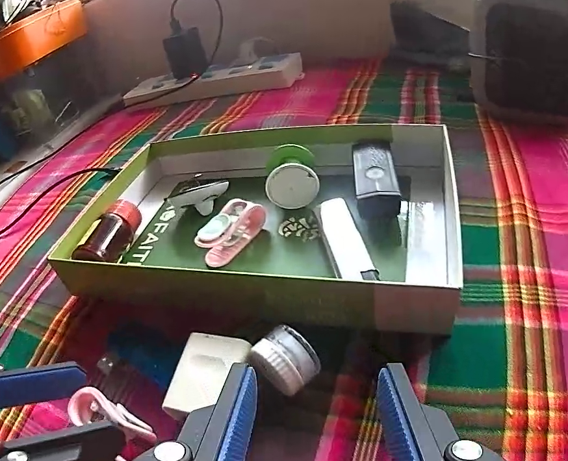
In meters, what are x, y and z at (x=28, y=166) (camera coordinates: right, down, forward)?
(-0.386, -0.106, 0.510)

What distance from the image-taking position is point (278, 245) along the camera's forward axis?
0.244 m

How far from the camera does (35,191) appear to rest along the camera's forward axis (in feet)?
1.377

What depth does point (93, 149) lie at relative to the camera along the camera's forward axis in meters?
0.470

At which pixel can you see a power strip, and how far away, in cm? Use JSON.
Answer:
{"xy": [219, 76], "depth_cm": 48.9}

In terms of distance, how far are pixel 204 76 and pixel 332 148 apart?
11.82 inches

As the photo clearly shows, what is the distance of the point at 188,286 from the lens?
198 millimetres

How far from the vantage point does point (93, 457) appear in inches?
4.99

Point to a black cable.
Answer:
[39, 197]

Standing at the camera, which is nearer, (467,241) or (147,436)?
(147,436)

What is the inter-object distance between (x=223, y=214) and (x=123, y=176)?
0.375ft

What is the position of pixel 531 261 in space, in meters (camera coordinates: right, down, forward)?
(0.139, 0.014, 0.194)

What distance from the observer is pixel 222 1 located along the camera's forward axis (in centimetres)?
52.7

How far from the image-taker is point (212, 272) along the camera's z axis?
0.607ft

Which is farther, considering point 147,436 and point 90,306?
point 90,306

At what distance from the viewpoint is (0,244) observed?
34.8cm

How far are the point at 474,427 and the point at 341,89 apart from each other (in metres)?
0.386

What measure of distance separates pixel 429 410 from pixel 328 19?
0.537 meters
